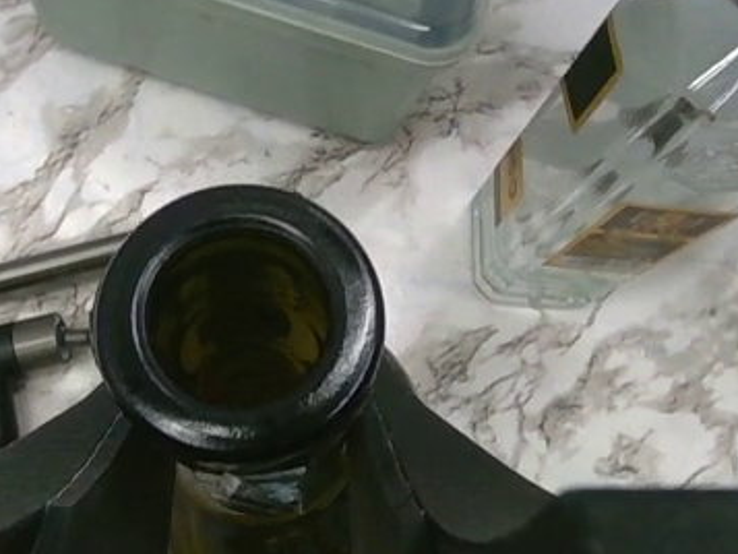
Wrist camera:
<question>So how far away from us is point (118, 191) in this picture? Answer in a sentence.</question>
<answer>Point (118, 191) is at a depth of 0.386 m.</answer>
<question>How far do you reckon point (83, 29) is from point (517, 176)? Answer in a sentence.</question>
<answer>A straight line from point (83, 29) to point (517, 176) would be 0.213 m long.</answer>
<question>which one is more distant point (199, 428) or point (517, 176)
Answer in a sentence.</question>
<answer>Looking at point (199, 428) and point (517, 176), the one further back is point (517, 176).</answer>
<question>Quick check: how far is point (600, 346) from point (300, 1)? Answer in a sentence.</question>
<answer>The distance from point (600, 346) to point (300, 1) is 0.225 m.</answer>
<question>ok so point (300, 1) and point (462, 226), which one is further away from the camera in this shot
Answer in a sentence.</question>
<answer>Between point (300, 1) and point (462, 226), the more distant from the lens is point (462, 226).</answer>
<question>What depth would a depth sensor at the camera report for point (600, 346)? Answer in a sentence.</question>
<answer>From the viewpoint of this photo, point (600, 346) is 0.411 m away.</answer>
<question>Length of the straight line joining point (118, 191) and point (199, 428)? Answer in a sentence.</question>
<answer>As the crow flies, point (118, 191) to point (199, 428) is 0.313 m.</answer>
